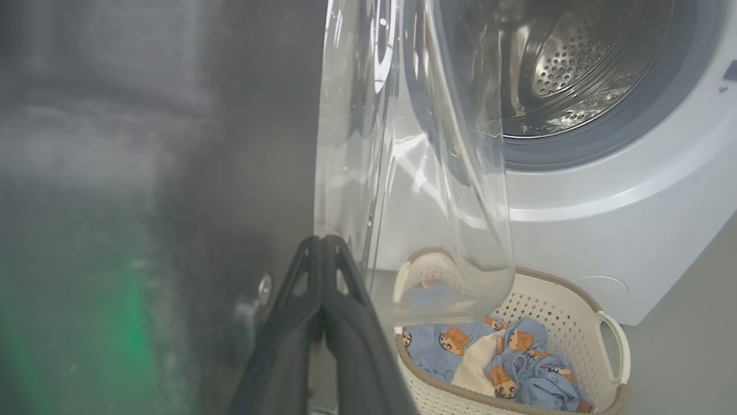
In camera coordinates, the spot at pixel (691, 26) has a depth of 39.9cm.
In camera coordinates, the spot at pixel (711, 44) has a depth of 40.7cm.
In camera coordinates, the spot at pixel (588, 406) has a depth of 50.9cm.
In camera coordinates, the spot at pixel (614, 40) has a depth of 43.0cm.
In camera coordinates, the spot at pixel (668, 236) has a depth of 55.5cm.
In camera coordinates, the spot at pixel (623, 297) has a depth of 64.3cm.
The spot at pixel (551, 272) appears at a camera distance of 63.1cm.
Measured in 3D, the distance from the spot at pixel (614, 40) to the spot at pixel (691, 26) is 7.1cm.
